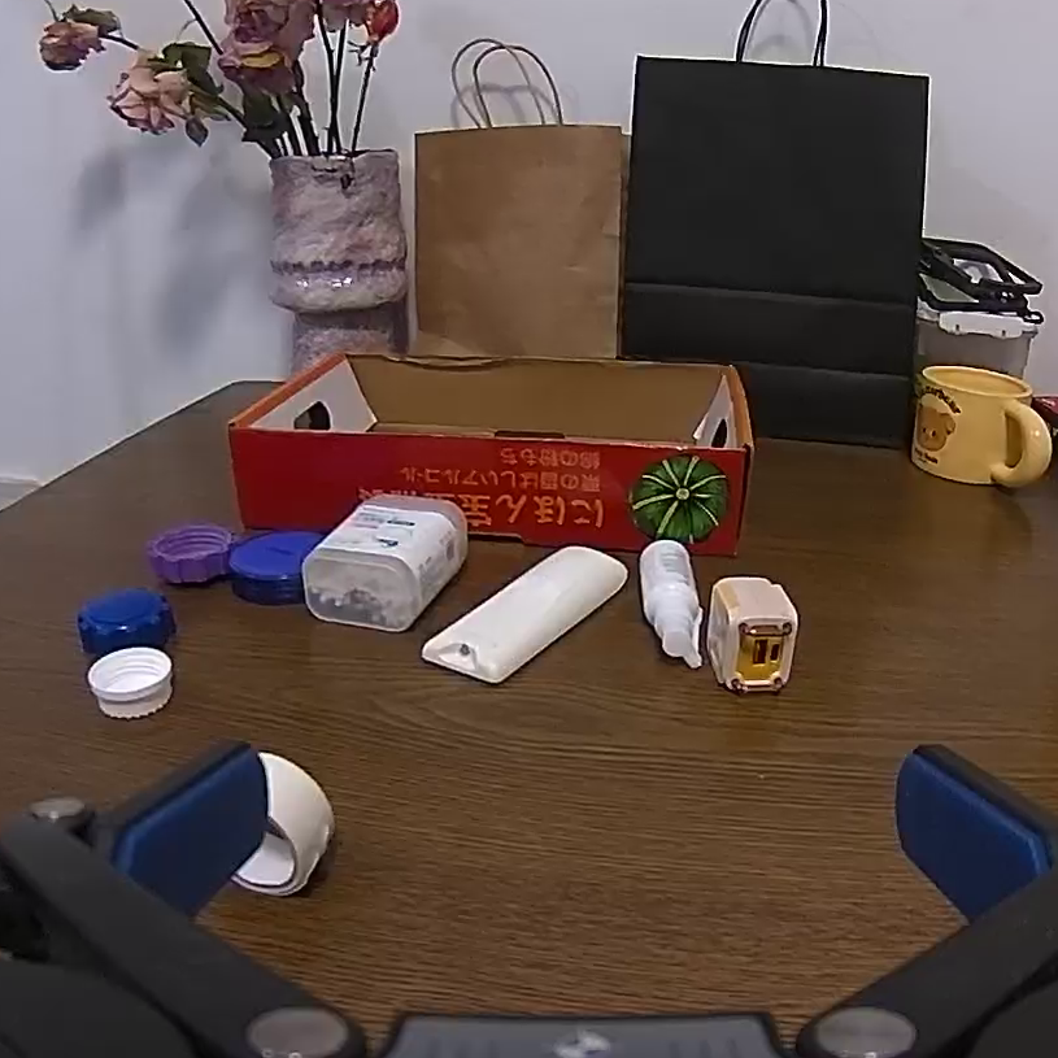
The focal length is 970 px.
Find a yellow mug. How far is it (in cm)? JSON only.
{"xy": [975, 421], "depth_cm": 72.6}
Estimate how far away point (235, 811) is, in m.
0.113
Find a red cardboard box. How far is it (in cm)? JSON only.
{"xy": [615, 456], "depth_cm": 57.4}
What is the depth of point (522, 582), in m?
0.518
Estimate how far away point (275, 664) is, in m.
0.463
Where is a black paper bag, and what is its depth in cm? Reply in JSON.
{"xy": [774, 186], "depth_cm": 77.5}
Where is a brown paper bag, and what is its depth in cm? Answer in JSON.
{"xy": [521, 209], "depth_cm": 86.3}
